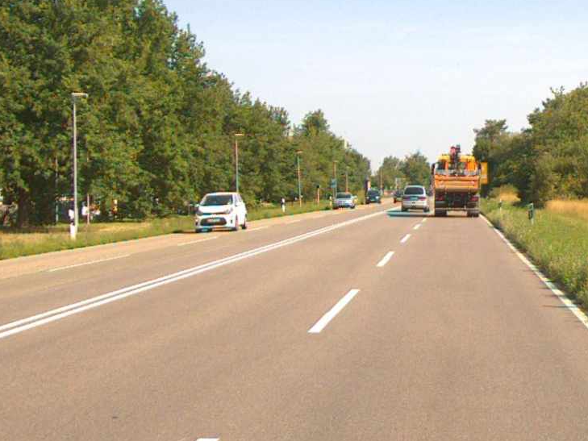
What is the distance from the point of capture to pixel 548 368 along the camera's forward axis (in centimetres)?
1128

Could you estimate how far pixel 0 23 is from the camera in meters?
59.4

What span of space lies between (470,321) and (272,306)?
305cm

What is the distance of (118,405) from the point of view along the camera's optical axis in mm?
9495

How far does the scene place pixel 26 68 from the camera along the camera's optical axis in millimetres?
61299

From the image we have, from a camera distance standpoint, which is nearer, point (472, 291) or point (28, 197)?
point (472, 291)

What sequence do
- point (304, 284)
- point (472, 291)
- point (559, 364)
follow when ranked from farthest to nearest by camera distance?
point (304, 284) → point (472, 291) → point (559, 364)

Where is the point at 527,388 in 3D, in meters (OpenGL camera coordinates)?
(1.86, -1.28, -10.28)

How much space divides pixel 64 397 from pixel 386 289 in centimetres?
1094

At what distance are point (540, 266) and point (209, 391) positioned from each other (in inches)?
673

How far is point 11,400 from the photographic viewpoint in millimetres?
9860

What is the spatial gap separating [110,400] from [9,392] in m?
0.93

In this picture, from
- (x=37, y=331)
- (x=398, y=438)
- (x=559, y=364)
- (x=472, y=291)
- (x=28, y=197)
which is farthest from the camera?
(x=28, y=197)

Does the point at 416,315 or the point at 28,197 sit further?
the point at 28,197

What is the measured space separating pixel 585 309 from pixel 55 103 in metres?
46.5

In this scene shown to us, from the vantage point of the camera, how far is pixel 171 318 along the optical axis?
52.1 feet

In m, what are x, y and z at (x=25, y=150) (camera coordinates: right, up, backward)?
(-11.68, 2.96, -59.60)

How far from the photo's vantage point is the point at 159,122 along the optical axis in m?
76.0

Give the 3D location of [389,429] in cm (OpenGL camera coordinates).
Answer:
(62, -129, -849)

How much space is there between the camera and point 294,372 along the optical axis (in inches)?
442

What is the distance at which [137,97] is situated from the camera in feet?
208

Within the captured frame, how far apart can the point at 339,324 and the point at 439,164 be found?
180 feet

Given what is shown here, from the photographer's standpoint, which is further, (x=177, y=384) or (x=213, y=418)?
(x=177, y=384)
